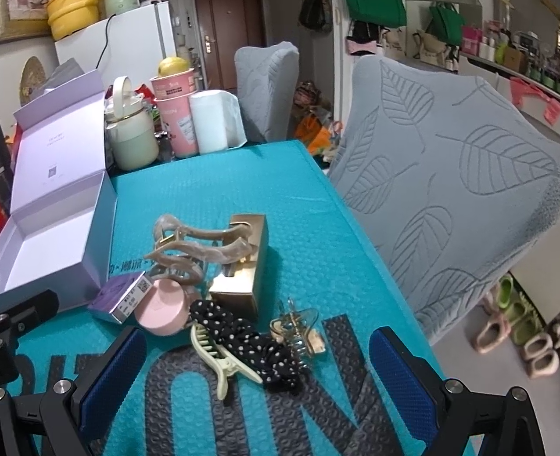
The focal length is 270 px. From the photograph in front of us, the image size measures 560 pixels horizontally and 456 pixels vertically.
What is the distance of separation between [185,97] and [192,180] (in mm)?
166

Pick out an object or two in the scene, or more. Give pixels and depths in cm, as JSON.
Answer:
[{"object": "purple carton", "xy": [119, 299], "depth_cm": 18.5}, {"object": "cream clip", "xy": [220, 356], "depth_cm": 19.2}, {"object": "pink round case", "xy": [160, 310], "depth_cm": 20.1}, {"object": "gold box", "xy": [242, 273], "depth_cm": 21.6}, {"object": "polka-dot clip", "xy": [250, 343], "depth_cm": 18.7}, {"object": "small gold clip", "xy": [299, 328], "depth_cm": 19.2}]

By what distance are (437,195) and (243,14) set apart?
3.962 metres

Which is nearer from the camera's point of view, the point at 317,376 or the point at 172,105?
the point at 317,376

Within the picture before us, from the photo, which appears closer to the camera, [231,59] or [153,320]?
[153,320]

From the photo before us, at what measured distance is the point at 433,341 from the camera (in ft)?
0.874

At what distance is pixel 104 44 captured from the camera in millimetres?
712

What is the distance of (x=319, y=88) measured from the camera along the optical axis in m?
2.223

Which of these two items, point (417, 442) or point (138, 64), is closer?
point (417, 442)

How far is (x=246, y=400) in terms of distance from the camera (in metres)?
0.175

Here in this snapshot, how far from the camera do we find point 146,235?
32.5 centimetres

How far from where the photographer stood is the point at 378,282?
252 mm

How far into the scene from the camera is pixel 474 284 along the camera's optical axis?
0.703 ft

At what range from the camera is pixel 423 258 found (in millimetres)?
293

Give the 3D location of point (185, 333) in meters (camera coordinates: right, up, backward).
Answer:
(-0.084, -0.094, -0.220)

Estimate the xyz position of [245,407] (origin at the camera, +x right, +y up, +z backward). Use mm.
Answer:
(-23, -134, -170)

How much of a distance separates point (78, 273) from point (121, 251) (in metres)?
0.087

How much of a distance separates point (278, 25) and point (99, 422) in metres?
3.712
